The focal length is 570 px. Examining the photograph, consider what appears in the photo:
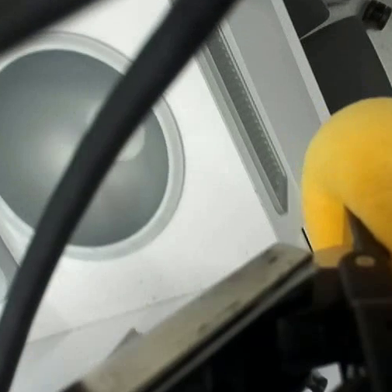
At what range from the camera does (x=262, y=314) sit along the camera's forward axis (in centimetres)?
11.1

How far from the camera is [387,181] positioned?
5.50 inches

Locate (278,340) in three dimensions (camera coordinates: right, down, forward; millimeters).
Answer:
(17, 30, 116)

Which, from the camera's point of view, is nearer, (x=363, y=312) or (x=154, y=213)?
(x=363, y=312)

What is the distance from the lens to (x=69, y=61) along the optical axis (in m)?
0.40

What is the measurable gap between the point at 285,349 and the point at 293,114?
1.280 feet

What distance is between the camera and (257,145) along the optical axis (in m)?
0.39

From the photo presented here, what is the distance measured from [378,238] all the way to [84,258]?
0.33 metres

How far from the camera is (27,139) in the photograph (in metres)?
0.44

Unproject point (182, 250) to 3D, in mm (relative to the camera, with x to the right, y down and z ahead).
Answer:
(-9, 38, 409)

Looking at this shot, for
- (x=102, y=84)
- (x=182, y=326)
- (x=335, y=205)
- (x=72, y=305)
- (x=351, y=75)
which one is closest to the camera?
(x=182, y=326)

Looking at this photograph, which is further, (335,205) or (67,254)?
(67,254)

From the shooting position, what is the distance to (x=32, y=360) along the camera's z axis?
449 millimetres

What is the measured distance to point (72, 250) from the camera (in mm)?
443

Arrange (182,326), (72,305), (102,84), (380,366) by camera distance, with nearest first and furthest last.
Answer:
(380,366) < (182,326) < (102,84) < (72,305)

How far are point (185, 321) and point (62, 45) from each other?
31.3 cm

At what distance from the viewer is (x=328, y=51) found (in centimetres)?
72.9

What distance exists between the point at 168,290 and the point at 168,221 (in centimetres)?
5.3

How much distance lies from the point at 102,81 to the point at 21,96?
61 millimetres

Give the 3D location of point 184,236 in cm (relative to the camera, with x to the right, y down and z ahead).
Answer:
(-0.7, 2.8, 40.4)

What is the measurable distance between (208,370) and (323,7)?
0.72m

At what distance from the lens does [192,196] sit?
1.288 feet

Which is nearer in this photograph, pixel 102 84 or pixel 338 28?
pixel 102 84
